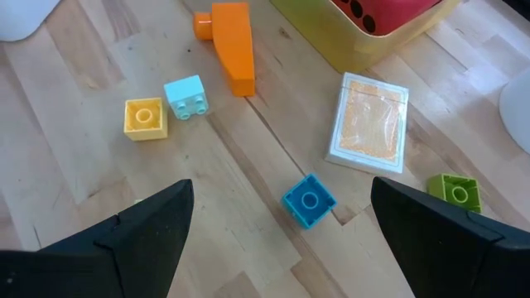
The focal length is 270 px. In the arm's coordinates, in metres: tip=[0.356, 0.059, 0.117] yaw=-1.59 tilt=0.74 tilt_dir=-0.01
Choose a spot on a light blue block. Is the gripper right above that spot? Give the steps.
Light blue block: pixel (185, 98)
Where the gripper would land: (276, 225)
Gap right in the picture: about -0.079 m
Gap up in the picture: about 0.102 m
Picture right, in the arm's axes = (cos(yaw), sin(yaw)) = (cos(-1.59), sin(-1.59)) = (-0.019, -1.000)
Picture up, in the arm's axes = (-sin(yaw), cos(yaw)) = (1.000, -0.019)
Move = gap right * picture right + gap up * picture up = -0.079 * (-0.019, -1.000) + 0.102 * (1.000, -0.019) = (0.104, 0.077) m
New position = tip + move = (0.356, 0.059) + (0.104, 0.077) = (0.460, 0.136) m
Distance to move = sqrt(0.104^2 + 0.077^2) = 0.129 m
Lined up (within 0.02 m)? 0.129 >= 0.02, so no
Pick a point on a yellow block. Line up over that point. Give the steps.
Yellow block: pixel (146, 117)
Where the gripper would land: (276, 225)
Gap right in the picture: about -0.117 m
Gap up in the picture: about 0.090 m
Picture right, in the arm's axes = (cos(yaw), sin(yaw)) = (cos(-1.59), sin(-1.59)) = (-0.019, -1.000)
Picture up, in the arm's axes = (-sin(yaw), cos(yaw)) = (1.000, -0.019)
Move = gap right * picture right + gap up * picture up = -0.117 * (-0.019, -1.000) + 0.090 * (1.000, -0.019) = (0.092, 0.115) m
New position = tip + move = (0.356, 0.059) + (0.092, 0.115) = (0.448, 0.174) m
Distance to move = sqrt(0.092^2 + 0.115^2) = 0.147 m
Lined up before moving (within 0.02 m)? 0.147 >= 0.02, so no
